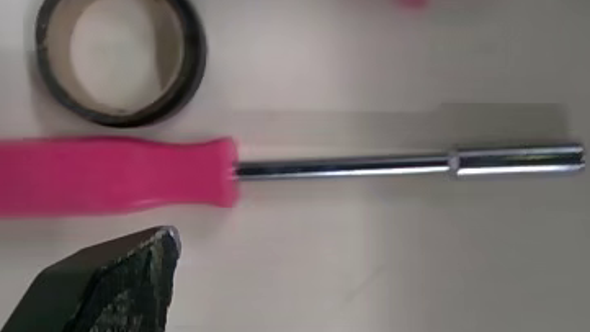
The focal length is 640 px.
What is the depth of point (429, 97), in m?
0.16
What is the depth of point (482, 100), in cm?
15.8
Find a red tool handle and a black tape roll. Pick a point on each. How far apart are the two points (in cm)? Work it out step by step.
Red tool handle: at (51, 177), depth ≈ 15.2 cm
Black tape roll: at (182, 66), depth ≈ 15.5 cm
Gap in the image plane ≈ 4.1 cm
Depth gap = 15.5 - 15.2 = 0.3 cm
Total distance = √(gap in the image plane² + depth gap²) = √(4.1² + 0.3²) = 4.1 cm
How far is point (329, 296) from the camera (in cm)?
16.4
